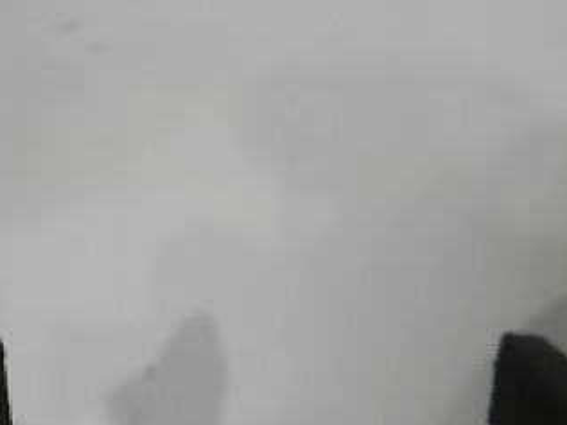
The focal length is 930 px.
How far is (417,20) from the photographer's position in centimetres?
29.7

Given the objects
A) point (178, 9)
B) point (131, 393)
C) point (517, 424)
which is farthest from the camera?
point (178, 9)

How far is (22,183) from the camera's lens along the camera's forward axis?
0.816ft

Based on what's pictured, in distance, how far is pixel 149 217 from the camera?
0.257m

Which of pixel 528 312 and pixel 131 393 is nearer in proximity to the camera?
pixel 131 393

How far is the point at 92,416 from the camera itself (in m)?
0.242

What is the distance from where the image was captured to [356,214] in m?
0.276

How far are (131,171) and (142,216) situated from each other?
13 mm

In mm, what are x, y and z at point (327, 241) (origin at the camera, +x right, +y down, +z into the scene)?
(13, 8, 272)

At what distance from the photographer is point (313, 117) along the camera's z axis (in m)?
0.279

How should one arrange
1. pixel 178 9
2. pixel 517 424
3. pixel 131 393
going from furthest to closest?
pixel 178 9 → pixel 131 393 → pixel 517 424

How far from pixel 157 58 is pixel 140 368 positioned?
0.292ft

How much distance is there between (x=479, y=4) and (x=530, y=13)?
1.8 cm

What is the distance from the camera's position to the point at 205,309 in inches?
10.10

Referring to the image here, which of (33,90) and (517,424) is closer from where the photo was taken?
(517,424)

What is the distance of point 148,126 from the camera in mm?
263

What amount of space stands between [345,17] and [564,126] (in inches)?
3.18

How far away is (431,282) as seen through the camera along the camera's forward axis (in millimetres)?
279

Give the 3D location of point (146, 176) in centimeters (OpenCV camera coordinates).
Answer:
(-3.9, -1.0, 26.0)

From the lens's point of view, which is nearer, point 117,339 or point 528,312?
point 117,339

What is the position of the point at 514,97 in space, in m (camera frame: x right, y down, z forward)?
(0.074, -0.037, 0.302)

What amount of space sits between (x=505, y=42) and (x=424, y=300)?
9.2 centimetres

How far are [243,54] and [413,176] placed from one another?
0.064 meters
